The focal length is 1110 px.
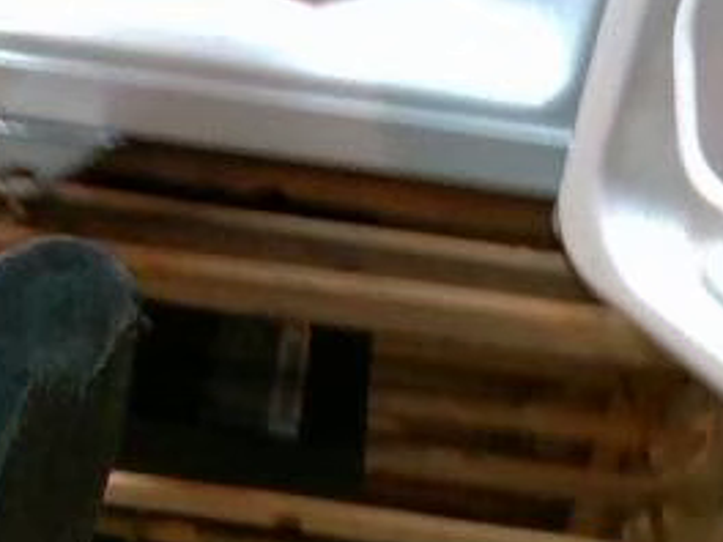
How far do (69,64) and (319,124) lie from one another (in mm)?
90

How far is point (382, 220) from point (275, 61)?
0.071m

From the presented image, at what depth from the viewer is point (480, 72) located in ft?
1.249

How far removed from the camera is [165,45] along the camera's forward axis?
0.378m

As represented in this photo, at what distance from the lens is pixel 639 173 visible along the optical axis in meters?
0.227

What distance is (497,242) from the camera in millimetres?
404

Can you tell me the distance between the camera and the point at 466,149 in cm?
38.3

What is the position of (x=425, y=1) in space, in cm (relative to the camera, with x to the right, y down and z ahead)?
(2.5, -10.6, 42.6)

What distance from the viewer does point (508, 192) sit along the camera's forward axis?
1.308ft

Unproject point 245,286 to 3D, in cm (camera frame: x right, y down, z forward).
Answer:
(-3.7, 0.4, 34.5)

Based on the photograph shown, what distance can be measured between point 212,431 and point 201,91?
199mm

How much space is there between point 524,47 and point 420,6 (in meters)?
0.050

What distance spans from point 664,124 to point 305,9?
22.0cm

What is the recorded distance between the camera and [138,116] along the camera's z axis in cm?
38.6

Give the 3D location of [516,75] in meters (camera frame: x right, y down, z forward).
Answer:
(0.053, -0.068, 0.379)

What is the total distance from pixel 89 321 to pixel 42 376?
0.45 inches

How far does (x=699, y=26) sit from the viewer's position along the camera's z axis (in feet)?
0.685

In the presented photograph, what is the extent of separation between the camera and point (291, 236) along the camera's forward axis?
0.367 metres
